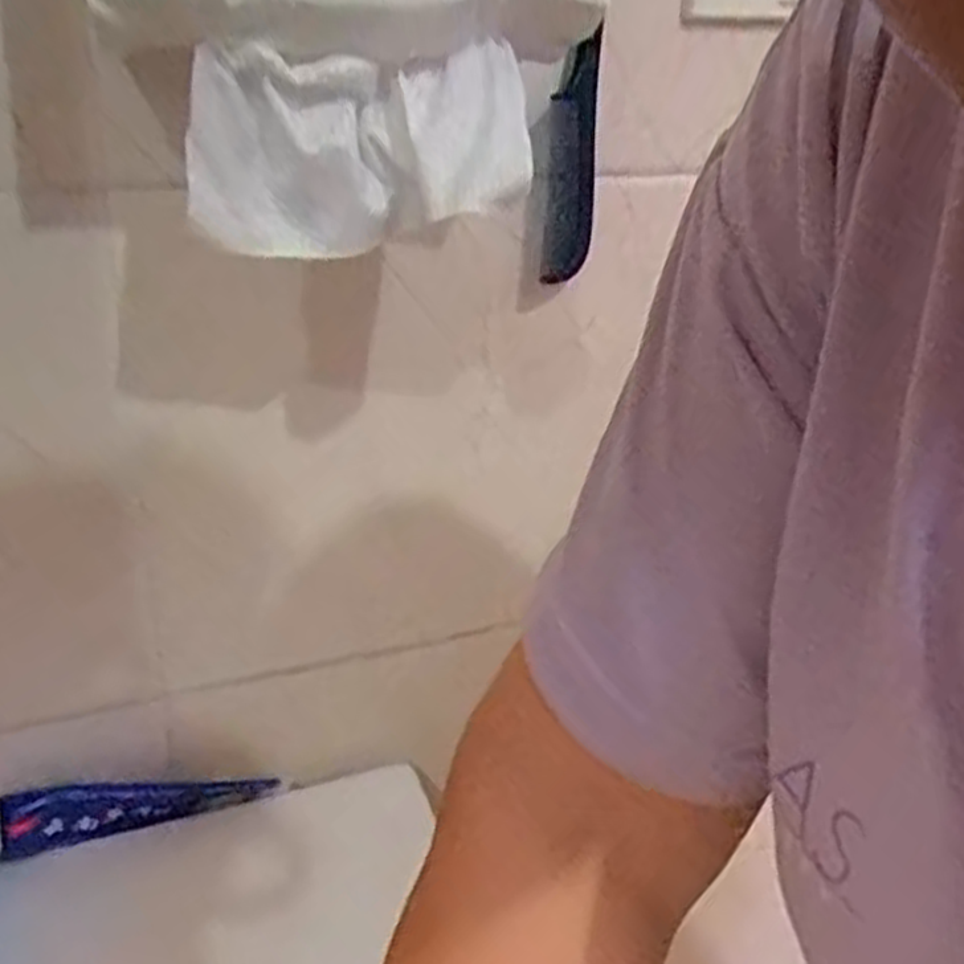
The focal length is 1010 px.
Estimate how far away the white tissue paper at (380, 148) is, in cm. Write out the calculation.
Endpoints: (186, 154), (532, 150)
Actual size ≈ 14.8 cm
Size in the image = √((532 - 186)² + (154 - 150)²) = 346 px
Depth = focal length · actual size / size in the image = 1010 · 14.8 / 346 = 43.2 cm
